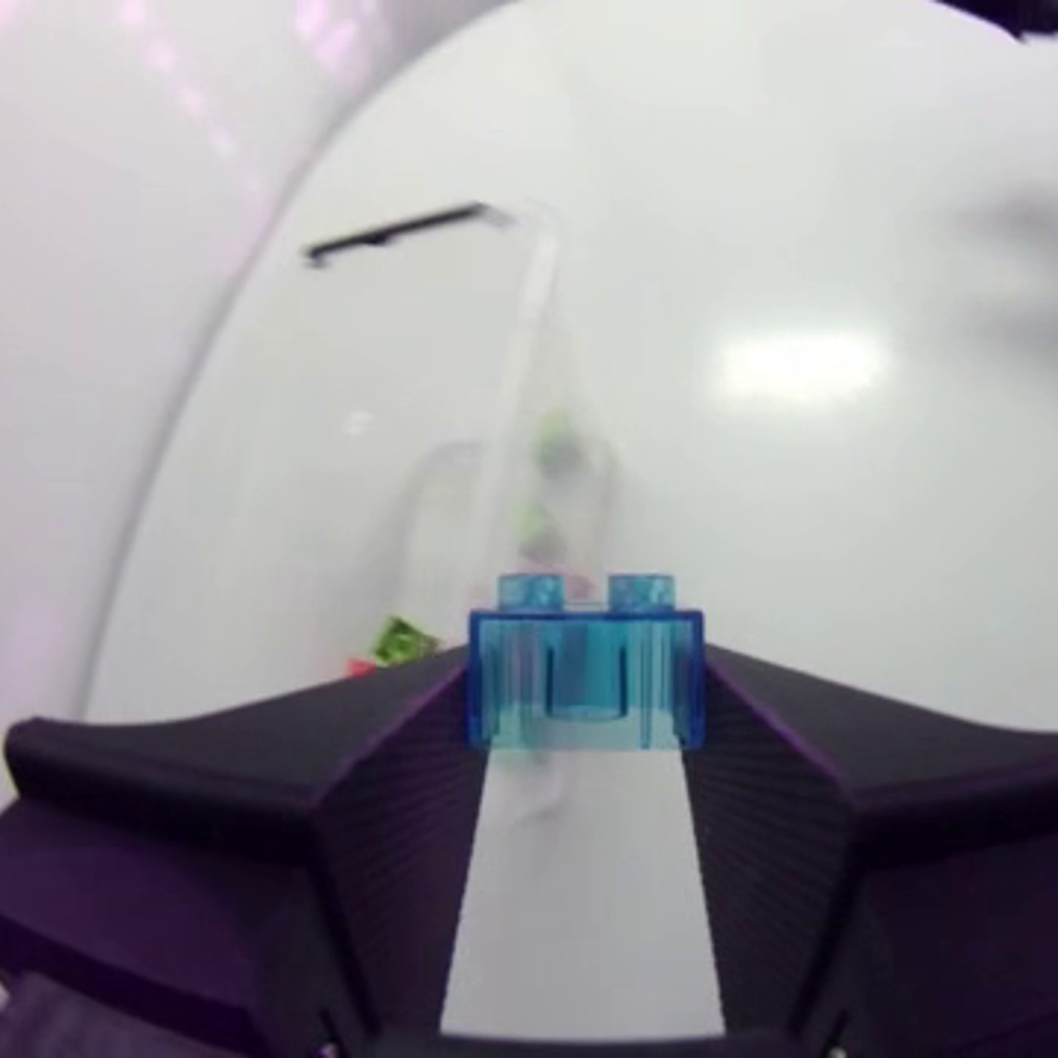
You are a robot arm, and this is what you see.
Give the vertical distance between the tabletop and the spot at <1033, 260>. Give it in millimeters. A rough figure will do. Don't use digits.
zero millimetres
